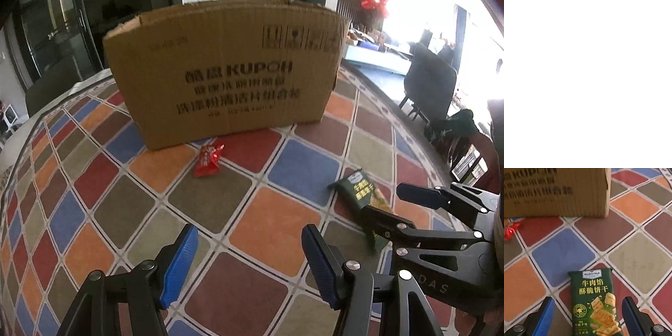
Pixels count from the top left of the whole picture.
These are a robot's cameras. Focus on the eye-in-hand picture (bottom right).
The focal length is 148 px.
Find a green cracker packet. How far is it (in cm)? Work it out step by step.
Pixel: (595, 310)
Opposite edges: (571, 311), (615, 307)
Span in the image = sqrt((615 - 571)**2 + (311 - 307)**2) = 44 px
Real span ~ 4.4 cm
Distance from the camera = focal length * real span / span in the image = 148 * 4.4 / 44 = 14.8 cm
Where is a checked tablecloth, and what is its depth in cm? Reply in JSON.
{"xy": [639, 260], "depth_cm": 18.0}
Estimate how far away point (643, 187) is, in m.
0.267
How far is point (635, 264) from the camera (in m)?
0.178
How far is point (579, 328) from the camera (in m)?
0.135
